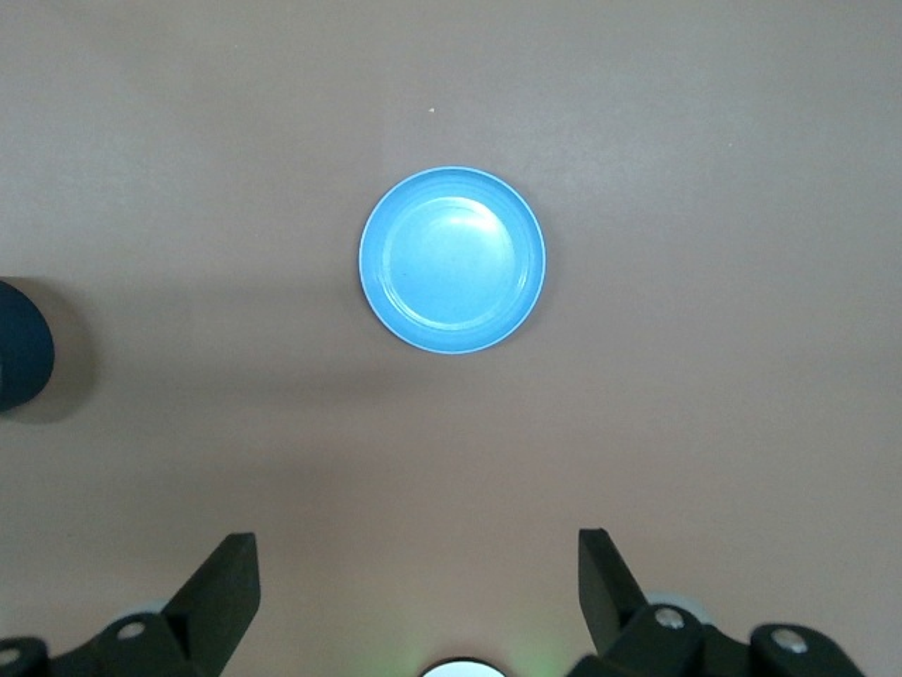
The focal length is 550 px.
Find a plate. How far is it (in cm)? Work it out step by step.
Location: (453, 246)
Edge pixels: (452, 167), (452, 353)
Size in pixels = 353 − 167 = 186 px
Actual size ≈ 19.7 cm
Distance from the camera = focal length × actual size ÷ size in pixels = 550 × 19.7 ÷ 186 = 58.3 cm
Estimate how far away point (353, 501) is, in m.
0.666
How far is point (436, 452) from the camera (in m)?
0.649
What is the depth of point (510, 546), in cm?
67.5
